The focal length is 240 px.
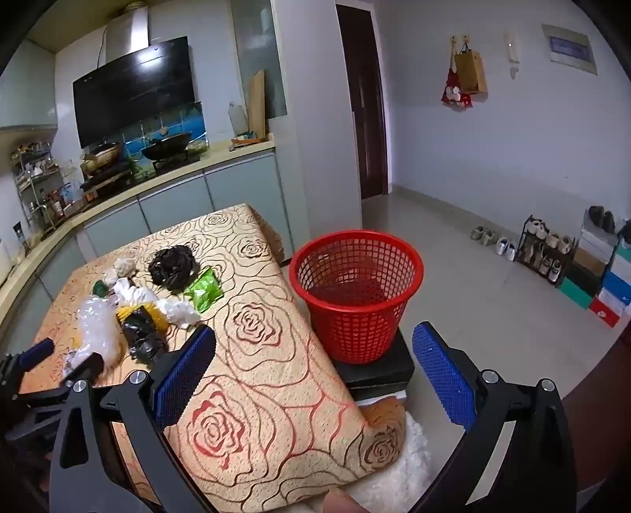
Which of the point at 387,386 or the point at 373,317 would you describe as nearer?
the point at 373,317

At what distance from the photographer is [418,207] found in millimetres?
2073

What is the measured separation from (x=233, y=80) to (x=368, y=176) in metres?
1.535

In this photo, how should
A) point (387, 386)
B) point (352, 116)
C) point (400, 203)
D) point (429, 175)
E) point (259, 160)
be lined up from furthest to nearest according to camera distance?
point (400, 203) > point (429, 175) > point (259, 160) > point (352, 116) > point (387, 386)

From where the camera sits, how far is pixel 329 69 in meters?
0.833

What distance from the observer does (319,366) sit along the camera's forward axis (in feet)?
0.738

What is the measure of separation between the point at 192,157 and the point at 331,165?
2.692 feet

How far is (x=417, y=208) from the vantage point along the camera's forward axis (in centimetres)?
204.7

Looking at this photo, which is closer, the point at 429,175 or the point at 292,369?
the point at 292,369

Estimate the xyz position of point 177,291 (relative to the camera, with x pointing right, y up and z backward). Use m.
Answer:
(-0.225, -0.053, -0.355)

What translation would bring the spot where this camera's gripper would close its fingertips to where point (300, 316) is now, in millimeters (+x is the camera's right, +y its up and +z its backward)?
(-17, -32, -156)

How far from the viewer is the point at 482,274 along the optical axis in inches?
47.72

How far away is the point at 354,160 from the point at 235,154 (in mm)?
590

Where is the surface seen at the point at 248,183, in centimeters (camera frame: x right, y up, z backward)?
(-33.7, 39.3, -118.9)

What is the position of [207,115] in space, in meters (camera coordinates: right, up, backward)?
(-0.726, 0.984, -1.339)

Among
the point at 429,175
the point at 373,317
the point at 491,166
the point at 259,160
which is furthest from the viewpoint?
the point at 429,175

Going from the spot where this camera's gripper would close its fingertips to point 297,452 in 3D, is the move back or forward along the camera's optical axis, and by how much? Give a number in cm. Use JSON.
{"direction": "forward", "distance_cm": 2.2}

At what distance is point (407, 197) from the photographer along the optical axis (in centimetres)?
228.9

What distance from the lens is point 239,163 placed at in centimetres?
112.1

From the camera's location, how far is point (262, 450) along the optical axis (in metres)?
0.153

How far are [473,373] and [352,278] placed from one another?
1.404 feet

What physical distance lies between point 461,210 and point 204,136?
6.861 ft

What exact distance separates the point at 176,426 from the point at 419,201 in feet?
7.987

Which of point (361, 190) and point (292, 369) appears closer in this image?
point (292, 369)

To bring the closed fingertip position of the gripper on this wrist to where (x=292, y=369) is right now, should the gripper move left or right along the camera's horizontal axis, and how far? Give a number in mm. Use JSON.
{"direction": "left", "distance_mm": 22}

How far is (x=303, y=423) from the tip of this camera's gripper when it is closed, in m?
0.115

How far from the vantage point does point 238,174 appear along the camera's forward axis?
1141 mm
